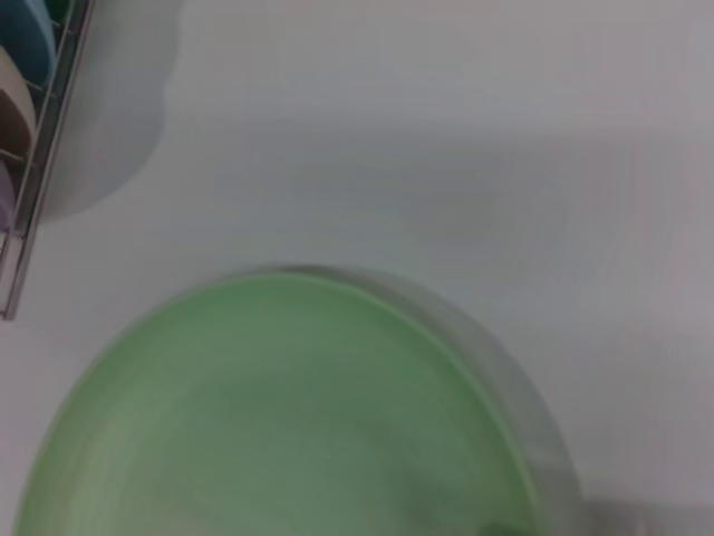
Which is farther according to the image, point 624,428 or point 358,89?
point 358,89

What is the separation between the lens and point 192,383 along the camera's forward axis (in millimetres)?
281

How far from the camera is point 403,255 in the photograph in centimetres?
26.3

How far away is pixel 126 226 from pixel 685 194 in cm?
23.2

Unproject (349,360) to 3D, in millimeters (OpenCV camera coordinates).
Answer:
(-6, 34, 254)

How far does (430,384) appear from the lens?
9.56 inches

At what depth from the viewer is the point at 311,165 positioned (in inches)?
11.11

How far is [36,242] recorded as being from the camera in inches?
12.86

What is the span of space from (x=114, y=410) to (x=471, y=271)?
6.37 inches

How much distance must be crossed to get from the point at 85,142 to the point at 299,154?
0.376ft

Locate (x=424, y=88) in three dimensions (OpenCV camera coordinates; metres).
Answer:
(0.024, -0.072, 0.270)

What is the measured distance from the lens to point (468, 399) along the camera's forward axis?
23.7 centimetres

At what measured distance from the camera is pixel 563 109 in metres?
0.250

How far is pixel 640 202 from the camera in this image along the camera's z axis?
237 mm

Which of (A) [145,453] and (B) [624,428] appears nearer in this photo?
(B) [624,428]

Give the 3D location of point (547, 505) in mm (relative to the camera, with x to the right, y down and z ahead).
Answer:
(62, 80, 231)

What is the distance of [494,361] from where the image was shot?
0.245 meters

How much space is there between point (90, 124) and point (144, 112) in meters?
0.031

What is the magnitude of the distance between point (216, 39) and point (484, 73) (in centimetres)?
12.5

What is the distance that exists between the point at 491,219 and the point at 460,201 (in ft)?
0.046
